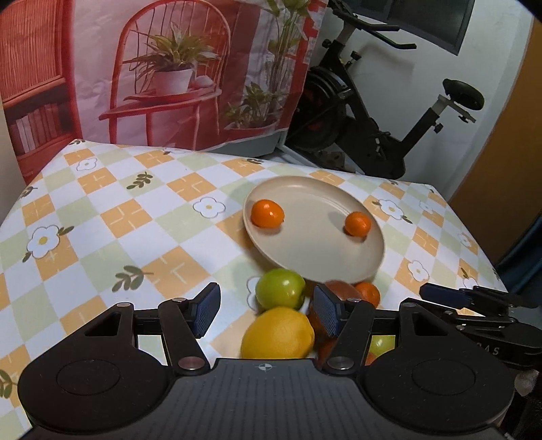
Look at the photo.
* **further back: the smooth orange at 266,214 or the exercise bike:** The exercise bike.
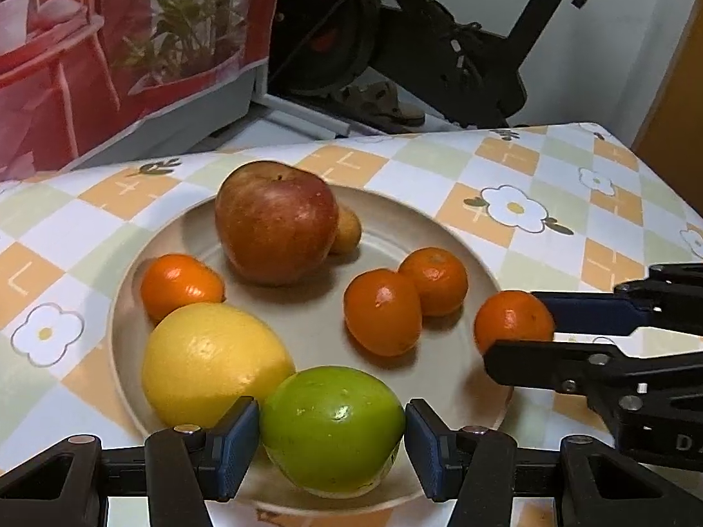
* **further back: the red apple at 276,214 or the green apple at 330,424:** The red apple.
